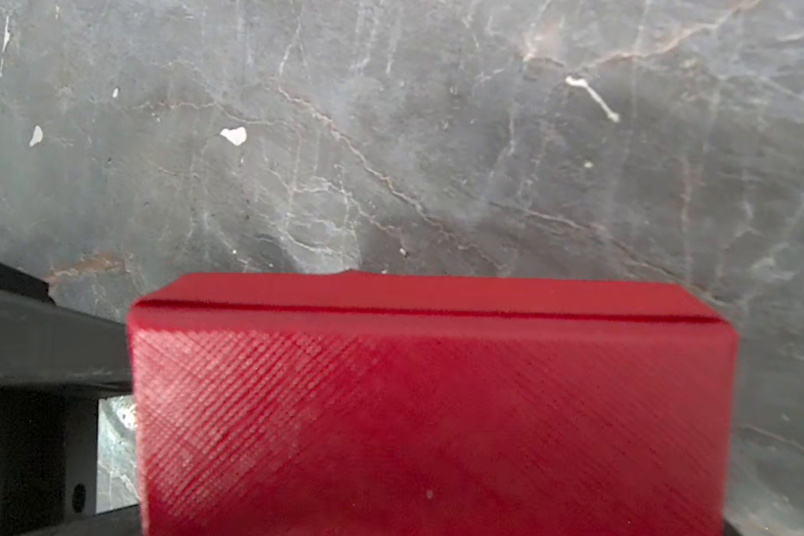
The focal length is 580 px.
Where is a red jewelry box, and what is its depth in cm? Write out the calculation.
Position in the image: (433, 463)
Opposite edges: (143, 501), (720, 503)
Apparent span = √((720 − 143)² + (503 − 501)²) = 577 px
Real span ≈ 7.4 cm
Distance = focal length × real span / apparent span = 580 × 7.4 / 577 = 7.4 cm
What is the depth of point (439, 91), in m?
0.15
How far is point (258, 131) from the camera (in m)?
0.19
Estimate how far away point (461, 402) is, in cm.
7.2
